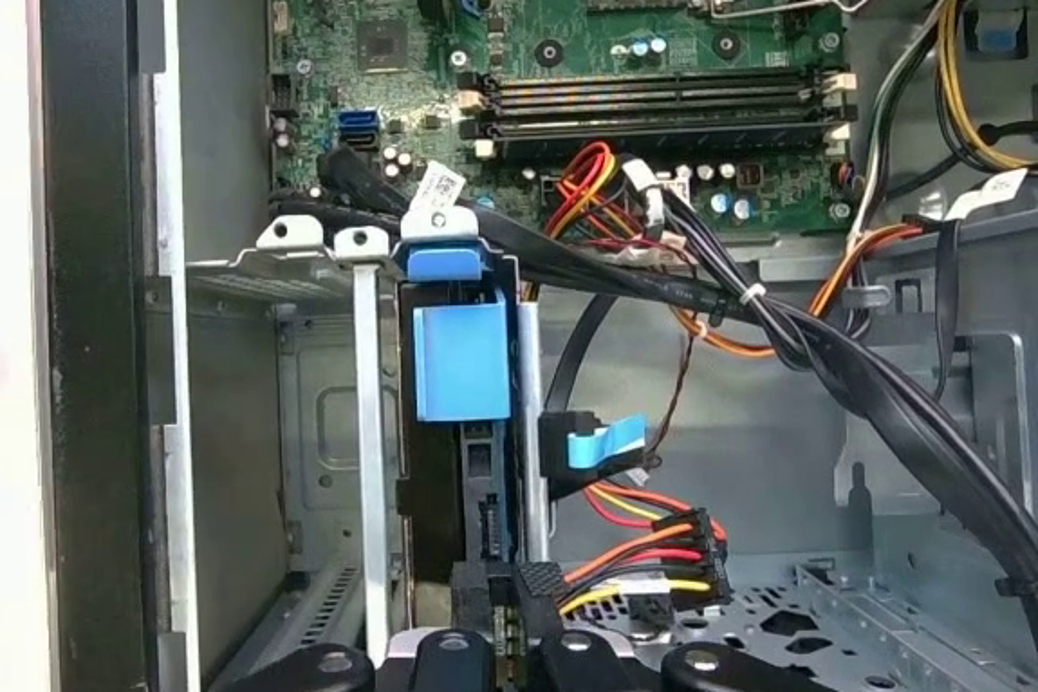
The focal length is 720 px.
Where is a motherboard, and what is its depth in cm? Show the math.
Pixel: (482, 28)
Endpoints: (271, 56), (842, 56)
Apparent size = 842 - 271 = 571 px
True size: about 24.3 cm
Depth = focal length * true size / apparent size = 720 * 24.3 / 571 = 30.6 cm
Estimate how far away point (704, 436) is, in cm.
31.6
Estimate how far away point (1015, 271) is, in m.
0.21
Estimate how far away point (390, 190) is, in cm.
24.0
